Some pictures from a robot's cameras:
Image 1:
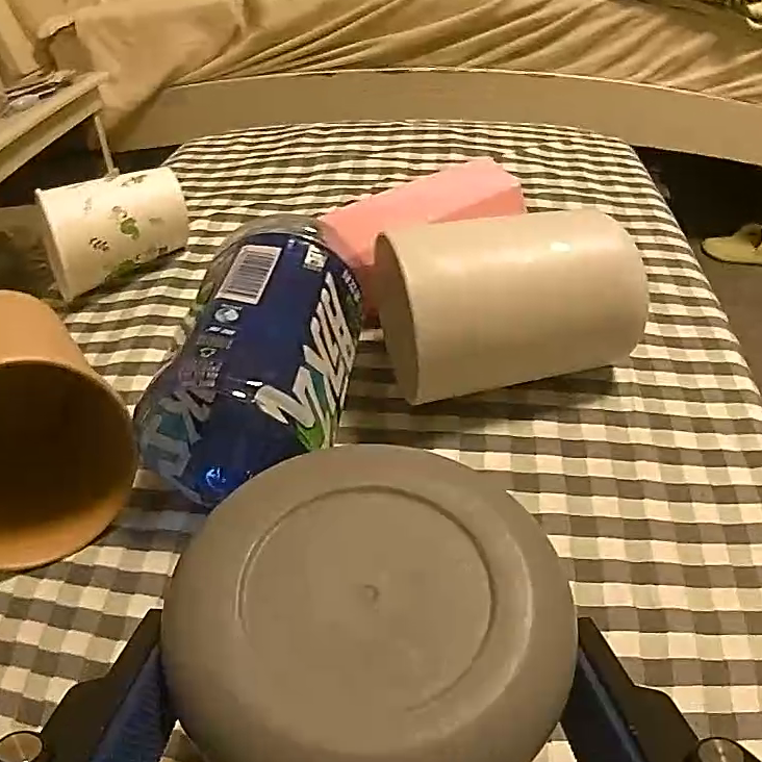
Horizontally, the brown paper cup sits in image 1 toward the left.
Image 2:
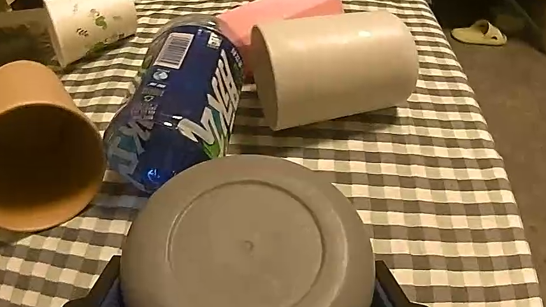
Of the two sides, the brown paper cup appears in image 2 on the left.
